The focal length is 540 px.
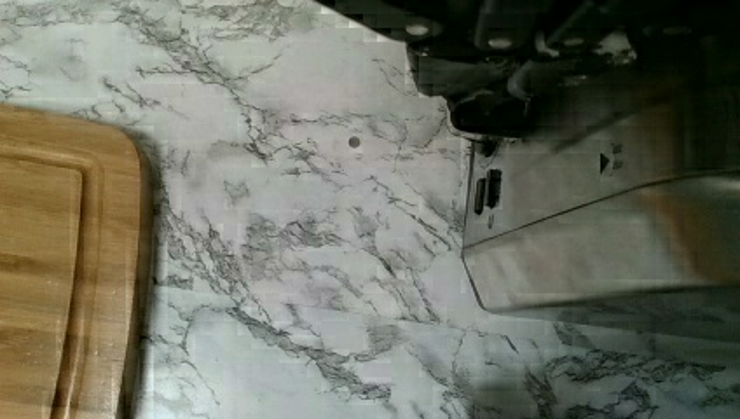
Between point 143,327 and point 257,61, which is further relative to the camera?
point 257,61

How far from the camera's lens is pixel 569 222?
0.159 meters

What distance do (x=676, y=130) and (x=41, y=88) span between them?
0.277 meters

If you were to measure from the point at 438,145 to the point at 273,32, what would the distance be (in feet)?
0.350

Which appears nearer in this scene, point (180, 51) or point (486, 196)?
point (486, 196)

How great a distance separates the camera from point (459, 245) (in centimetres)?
27.8

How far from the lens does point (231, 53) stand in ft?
0.923

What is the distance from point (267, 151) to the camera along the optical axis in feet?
0.900

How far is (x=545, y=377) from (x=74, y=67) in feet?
0.926

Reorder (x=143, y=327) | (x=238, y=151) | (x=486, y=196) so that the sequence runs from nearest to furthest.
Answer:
(x=486, y=196), (x=143, y=327), (x=238, y=151)

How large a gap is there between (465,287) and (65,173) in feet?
0.639

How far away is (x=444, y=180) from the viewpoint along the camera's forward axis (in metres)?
0.283

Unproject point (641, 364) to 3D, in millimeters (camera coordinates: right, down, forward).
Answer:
(135, 82, 278)

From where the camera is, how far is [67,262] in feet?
0.768

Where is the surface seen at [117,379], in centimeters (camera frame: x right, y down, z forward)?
(-11.0, 7.4, 22.8)

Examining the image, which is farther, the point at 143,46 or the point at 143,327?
the point at 143,46

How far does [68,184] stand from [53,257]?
3.3 centimetres

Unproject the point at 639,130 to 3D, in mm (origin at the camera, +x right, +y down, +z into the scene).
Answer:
(64, -18, 132)

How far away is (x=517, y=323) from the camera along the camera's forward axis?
0.273 m

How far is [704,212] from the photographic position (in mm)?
119

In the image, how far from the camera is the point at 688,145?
121mm

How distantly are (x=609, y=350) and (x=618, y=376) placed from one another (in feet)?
0.044

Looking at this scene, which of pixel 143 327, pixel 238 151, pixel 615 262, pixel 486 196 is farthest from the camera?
pixel 238 151
